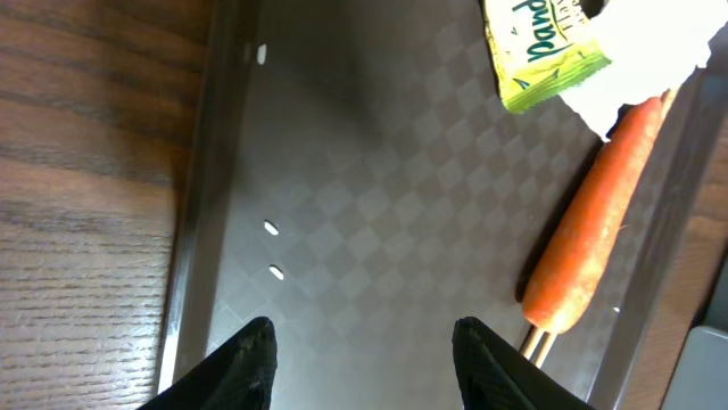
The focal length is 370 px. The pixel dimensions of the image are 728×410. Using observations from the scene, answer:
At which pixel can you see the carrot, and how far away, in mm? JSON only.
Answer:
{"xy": [592, 228], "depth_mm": 190}

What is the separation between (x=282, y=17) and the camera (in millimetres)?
122

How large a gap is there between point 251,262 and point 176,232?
0.028 m

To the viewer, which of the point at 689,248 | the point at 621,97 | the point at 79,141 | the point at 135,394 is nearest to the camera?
the point at 79,141

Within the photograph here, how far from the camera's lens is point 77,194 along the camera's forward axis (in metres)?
0.112

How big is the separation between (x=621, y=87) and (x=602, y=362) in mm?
199

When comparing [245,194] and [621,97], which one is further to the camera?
[621,97]

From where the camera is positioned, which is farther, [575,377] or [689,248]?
[689,248]

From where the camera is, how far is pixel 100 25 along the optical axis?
104mm

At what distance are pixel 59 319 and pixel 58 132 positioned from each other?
0.060 meters

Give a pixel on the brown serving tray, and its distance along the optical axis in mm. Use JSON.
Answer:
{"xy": [375, 171], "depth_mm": 150}

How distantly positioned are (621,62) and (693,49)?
51 mm

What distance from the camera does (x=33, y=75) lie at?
10.1cm

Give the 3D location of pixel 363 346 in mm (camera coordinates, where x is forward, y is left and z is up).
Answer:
(170, 2, -65)

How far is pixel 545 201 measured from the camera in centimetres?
19.9

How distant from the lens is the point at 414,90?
149 millimetres

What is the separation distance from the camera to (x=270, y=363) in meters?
0.094

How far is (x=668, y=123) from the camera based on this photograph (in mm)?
232

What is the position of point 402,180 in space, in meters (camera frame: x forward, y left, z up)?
(0.157, -0.015, 0.011)
